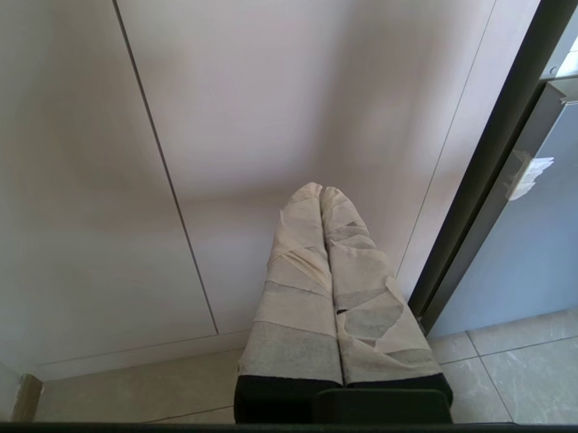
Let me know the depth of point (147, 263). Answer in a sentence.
Along the camera's viewing axis, point (147, 263) is 73.6 cm out.
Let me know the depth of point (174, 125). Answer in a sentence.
Along the camera's viewing axis, point (174, 125) is 53.0 cm out.
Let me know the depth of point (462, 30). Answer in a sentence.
Along the camera's viewing axis, point (462, 30) is 52.0 cm out.
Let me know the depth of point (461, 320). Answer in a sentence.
Along the camera's viewing axis, point (461, 320) is 106.8 cm out.
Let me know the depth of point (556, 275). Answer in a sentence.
Along the camera's viewing axis, point (556, 275) is 97.0 cm out.
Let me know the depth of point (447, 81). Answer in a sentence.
Along the camera's viewing axis, point (447, 81) is 57.6 cm out.
